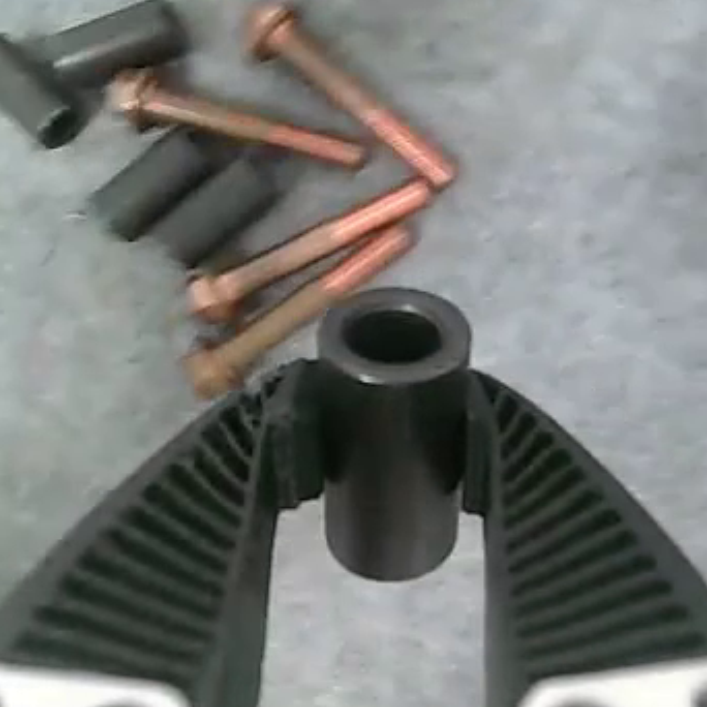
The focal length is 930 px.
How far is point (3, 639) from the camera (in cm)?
7.9
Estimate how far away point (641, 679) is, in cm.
7.6
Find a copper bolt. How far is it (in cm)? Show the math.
Location: (216, 371)
Opposite edges: (193, 384), (412, 243)
Apparent span = √((412 − 193)² + (384 − 243)²) = 260 px
Actual span ≈ 7.3 cm
Distance = focal length × actual span ÷ apparent span = 930 × 7.3 ÷ 260 = 26.1 cm
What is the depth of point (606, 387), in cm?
26.6
